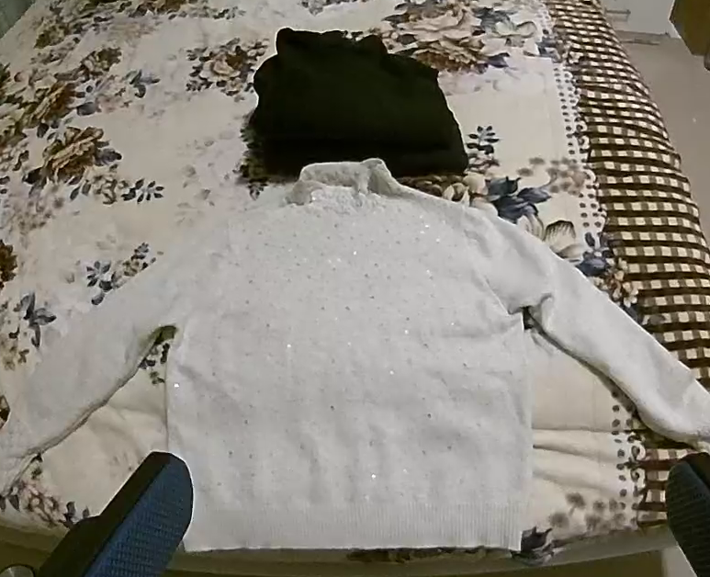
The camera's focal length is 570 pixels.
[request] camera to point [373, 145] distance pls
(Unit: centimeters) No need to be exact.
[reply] 88
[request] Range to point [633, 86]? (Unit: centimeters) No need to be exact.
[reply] 101
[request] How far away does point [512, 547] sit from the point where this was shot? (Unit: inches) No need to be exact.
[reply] 27
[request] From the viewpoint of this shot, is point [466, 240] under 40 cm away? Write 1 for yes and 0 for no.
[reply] 0
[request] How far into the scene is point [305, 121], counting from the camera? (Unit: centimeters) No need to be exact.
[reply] 89
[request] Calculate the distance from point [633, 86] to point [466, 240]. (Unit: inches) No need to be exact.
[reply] 21
